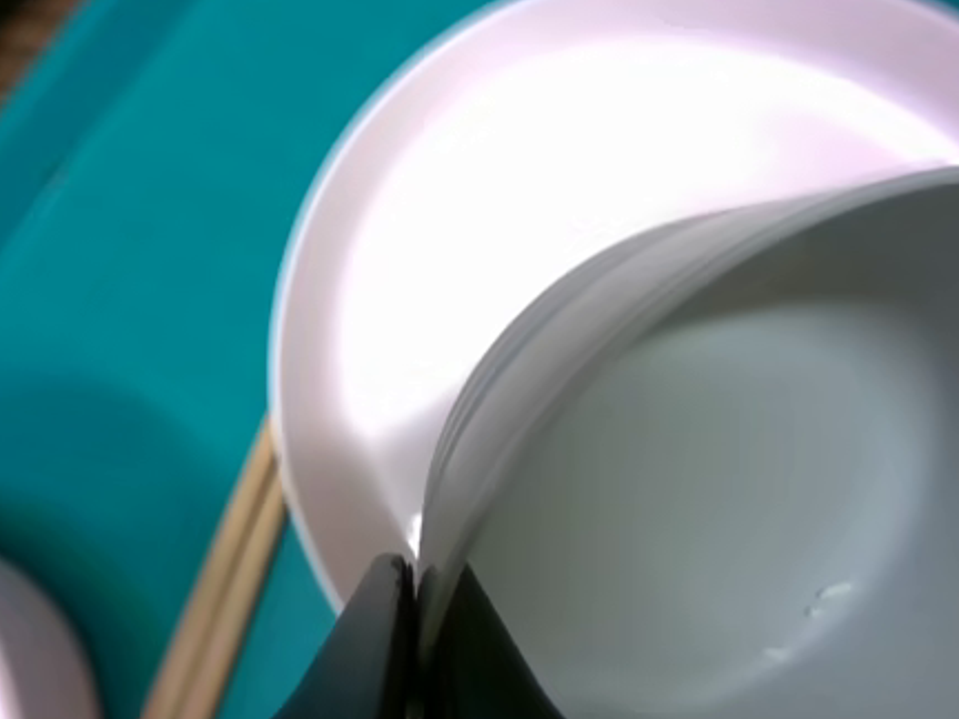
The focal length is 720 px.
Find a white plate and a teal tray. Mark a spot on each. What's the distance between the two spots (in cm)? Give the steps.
White plate: pixel (678, 87), depth ≈ 17.2 cm
Teal tray: pixel (27, 393), depth ≈ 18.0 cm
Gap across the image ≈ 17.6 cm
Depth gap = 18.0 − 17.2 = 0.8 cm
Straight-line distance = √(gap across the image² + depth gap²) = √(17.6² + 0.8²) = 17.6 cm
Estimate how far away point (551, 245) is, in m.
0.165
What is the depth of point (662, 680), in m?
0.124
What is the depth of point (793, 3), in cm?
16.8
